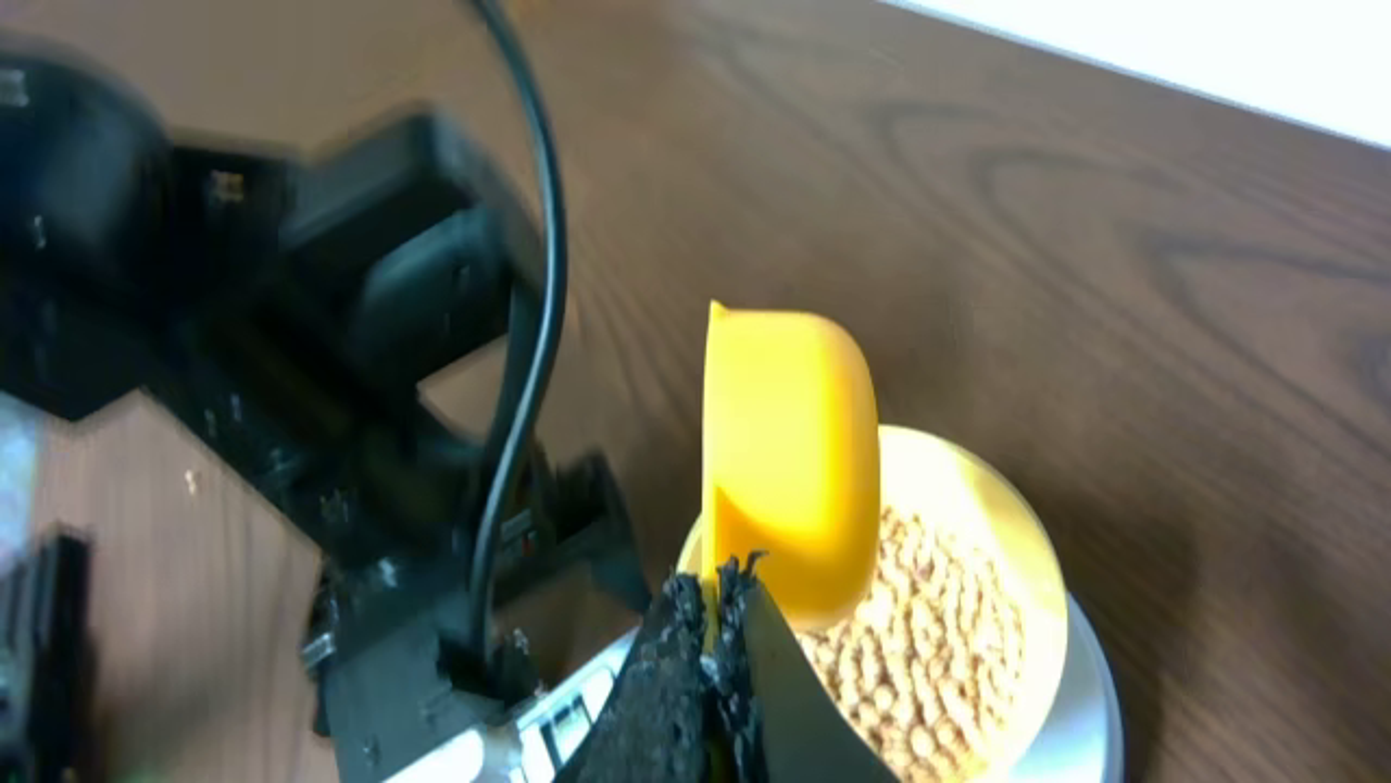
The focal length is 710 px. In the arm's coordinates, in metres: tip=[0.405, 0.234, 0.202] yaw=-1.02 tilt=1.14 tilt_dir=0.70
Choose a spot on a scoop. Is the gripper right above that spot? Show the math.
Scoop: at (794, 470)
Spot straight below the gripper: below the picture
Offset right in the picture ≈ 0.017 m
Offset up in the picture ≈ 0.024 m
Picture right, in the arm's axes = (cos(yaw), sin(yaw)) = (cos(-1.02), sin(-1.02)) = (0.523, -0.852)
Picture up, in the arm's axes = (-sin(yaw), cos(yaw)) = (0.852, 0.523)
Move = offset right * picture right + offset up * picture up = 0.017 * (0.523, -0.852) + 0.024 * (0.852, 0.523) = (0.029, -0.002) m
Goal = tip + move = (0.405, 0.234) + (0.029, -0.002) = (0.434, 0.232) m
Length of the move = sqrt(0.029^2 + (-0.002)^2) = 0.029 m
Lined up (within 0.02 m)? 0.029 >= 0.02, so no
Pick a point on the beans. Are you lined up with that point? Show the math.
Beans: at (935, 631)
Spot straight below the gripper: below the picture
Offset right in the picture ≈ 0.035 m
Offset up in the picture ≈ 0.051 m
Picture right, in the arm's axes = (cos(yaw), sin(yaw)) = (cos(-1.02), sin(-1.02)) = (0.523, -0.852)
Picture up, in the arm's axes = (-sin(yaw), cos(yaw)) = (0.852, 0.523)
Move = offset right * picture right + offset up * picture up = 0.035 * (0.523, -0.852) + 0.051 * (0.852, 0.523) = (0.062, -0.003) m
Goal = tip + move = (0.405, 0.234) + (0.062, -0.003) = (0.467, 0.231) m
Length of the move = sqrt(0.062^2 + (-0.003)^2) = 0.062 m
Lined up (within 0.02 m)? 0.062 >= 0.02, so no
